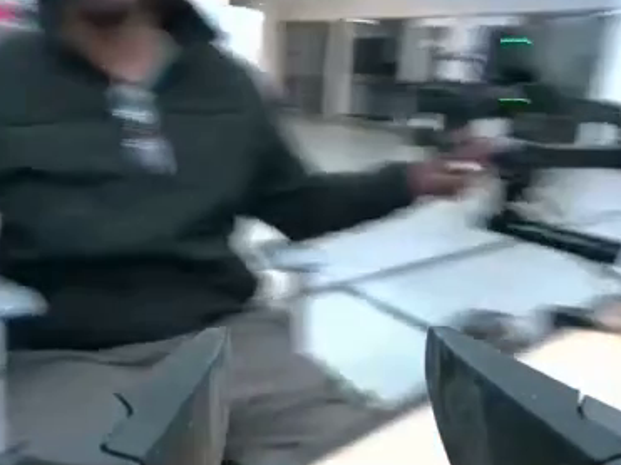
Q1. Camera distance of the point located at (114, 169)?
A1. 52.8 cm

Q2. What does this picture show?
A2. It is a blurry view past two grey gripper fingers of someone in a dark jacket sitting with one arm stretched out toward some black equipment.

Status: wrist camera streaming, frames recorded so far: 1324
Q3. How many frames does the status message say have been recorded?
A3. The status message says 1324 frames have been recorded.

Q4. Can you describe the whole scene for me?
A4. Someone wearing a dark jacket and grey trousers sits on the left, with a badge-like item hanging at the chest and an arm reaching to the right. Pale surfaces and black equipment fill the right side, with a bright, blurry indoor space behind. Two grey gripper fingers stick up at the bottom of the view.

